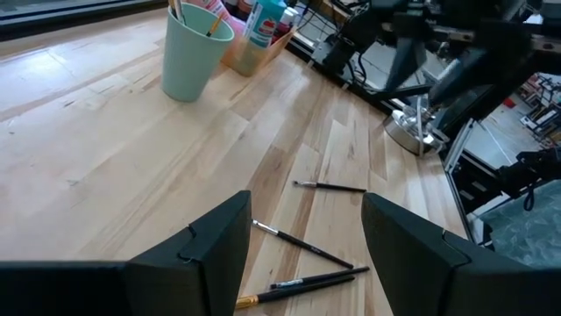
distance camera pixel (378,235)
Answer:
Around 9 centimetres.
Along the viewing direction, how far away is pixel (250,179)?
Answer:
36 centimetres from the camera.
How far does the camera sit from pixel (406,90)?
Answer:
I'd say 72 centimetres.
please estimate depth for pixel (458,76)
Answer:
Estimated at 24 centimetres.
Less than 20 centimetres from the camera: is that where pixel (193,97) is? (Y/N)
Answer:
N.
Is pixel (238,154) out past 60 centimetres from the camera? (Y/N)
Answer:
N.
